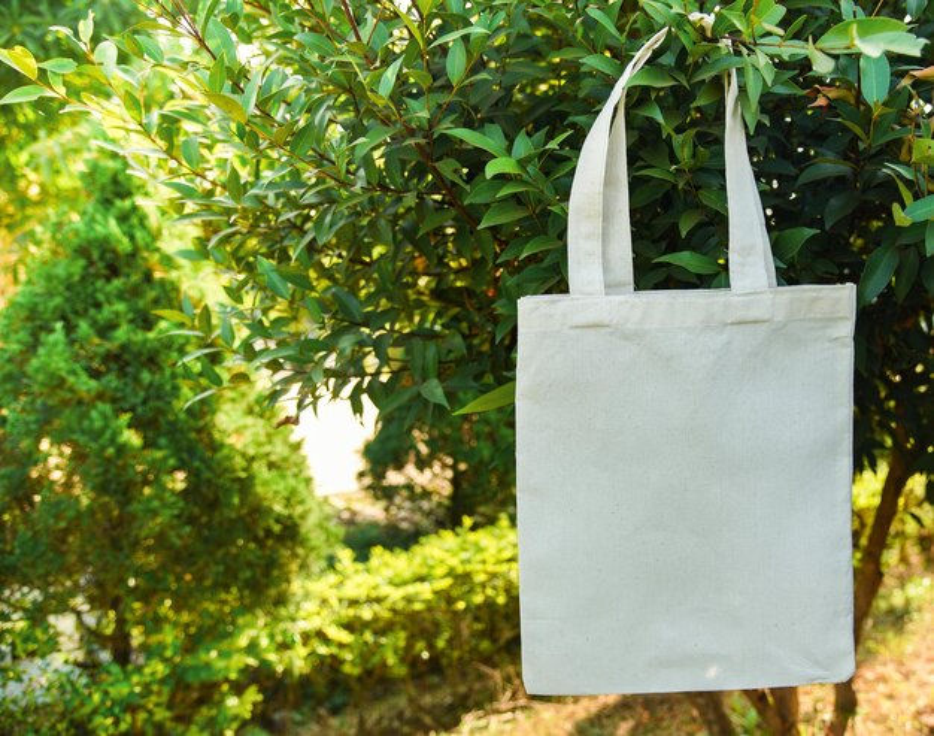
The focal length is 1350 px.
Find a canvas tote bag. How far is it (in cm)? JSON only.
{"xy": [682, 457], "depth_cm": 134.2}
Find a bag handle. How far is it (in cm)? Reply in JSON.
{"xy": [612, 202], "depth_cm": 137.0}
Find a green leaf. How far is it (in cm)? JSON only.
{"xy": [858, 27], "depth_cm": 121.9}
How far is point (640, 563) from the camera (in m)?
1.352
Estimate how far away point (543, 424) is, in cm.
133.7
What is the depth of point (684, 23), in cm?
136.9
